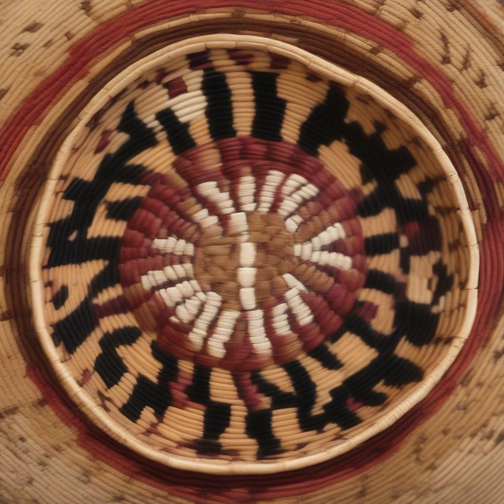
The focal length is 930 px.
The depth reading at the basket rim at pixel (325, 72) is 62.9 cm.
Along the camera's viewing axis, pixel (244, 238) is 71.7 cm out.
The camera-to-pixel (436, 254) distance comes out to 69.1 cm.
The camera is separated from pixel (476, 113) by 65.1 cm.
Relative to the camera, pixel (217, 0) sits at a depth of 63.4 cm.
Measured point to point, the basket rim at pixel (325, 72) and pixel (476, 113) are 11.3 cm apart.
